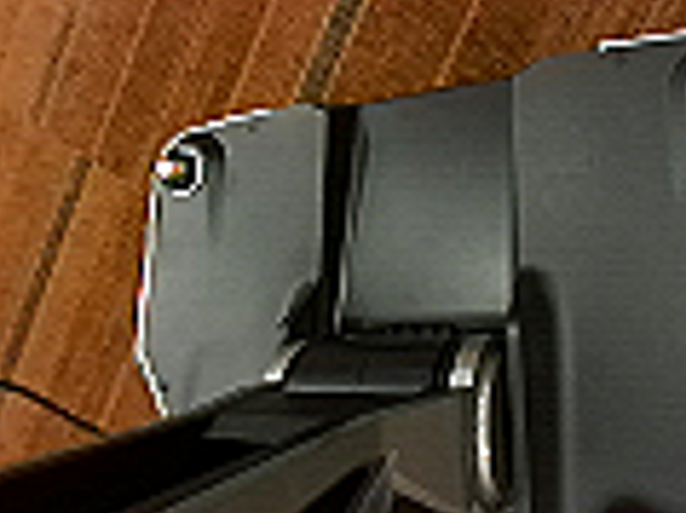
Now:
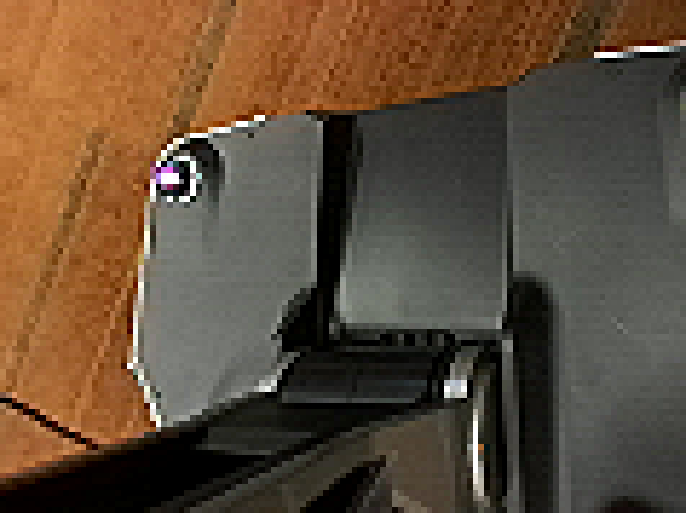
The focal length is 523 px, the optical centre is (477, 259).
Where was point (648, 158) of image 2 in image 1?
[649, 142]
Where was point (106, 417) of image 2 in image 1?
[108, 403]
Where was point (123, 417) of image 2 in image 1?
[125, 403]
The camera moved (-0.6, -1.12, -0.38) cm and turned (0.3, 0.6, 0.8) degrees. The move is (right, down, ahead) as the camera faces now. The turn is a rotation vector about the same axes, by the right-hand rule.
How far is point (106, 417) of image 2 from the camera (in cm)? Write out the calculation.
Match in image 1: (108, 403)
Lens distortion: small
With the camera's turn undone = (108, 403) rotated by (-0.3, -0.6, -0.8) degrees = (101, 412)
Parallax in x = 101 - 106 = -5 px, too small to triangulate
Estimated depth ~ 94.6 cm
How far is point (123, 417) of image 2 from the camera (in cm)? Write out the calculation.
Match in image 1: (125, 403)
Lens distortion: small
With the camera's turn undone = (125, 403) rotated by (-0.3, -0.6, -0.8) degrees = (119, 412)
Parallax in y = 412 - 417 = -5 px, too small to triangulate
Estimated depth ~ 93.0 cm
